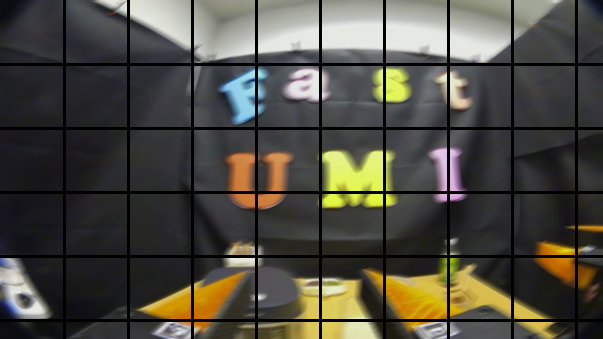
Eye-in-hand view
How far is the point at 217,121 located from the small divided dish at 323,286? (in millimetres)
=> About 1038 mm
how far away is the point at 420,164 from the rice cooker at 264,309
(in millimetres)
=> About 952 mm
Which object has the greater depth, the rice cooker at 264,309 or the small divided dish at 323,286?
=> The small divided dish
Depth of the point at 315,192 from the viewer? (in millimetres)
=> About 1027 mm
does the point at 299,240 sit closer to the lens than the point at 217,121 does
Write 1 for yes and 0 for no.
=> 1
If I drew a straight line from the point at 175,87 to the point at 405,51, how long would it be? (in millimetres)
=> About 1321 mm
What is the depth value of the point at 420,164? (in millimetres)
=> About 982 mm
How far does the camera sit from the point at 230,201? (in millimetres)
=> About 1060 mm
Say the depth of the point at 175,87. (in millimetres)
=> About 1050 mm
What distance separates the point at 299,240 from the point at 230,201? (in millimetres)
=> About 379 mm
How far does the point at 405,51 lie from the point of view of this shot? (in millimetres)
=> About 1109 mm
